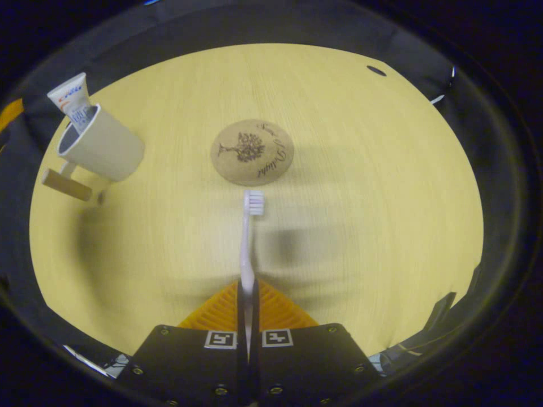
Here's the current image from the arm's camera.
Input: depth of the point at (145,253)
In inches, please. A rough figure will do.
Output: It's roughly 7 in from the lens.
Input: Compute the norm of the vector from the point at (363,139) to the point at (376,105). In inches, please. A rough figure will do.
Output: Roughly 4 in.
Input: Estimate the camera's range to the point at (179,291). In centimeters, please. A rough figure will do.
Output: That's 16 cm.
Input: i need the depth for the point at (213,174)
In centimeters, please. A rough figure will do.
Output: The depth is 20 cm.
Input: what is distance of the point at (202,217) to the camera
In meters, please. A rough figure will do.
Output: Depth: 0.19 m.
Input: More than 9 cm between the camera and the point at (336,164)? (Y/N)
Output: Y
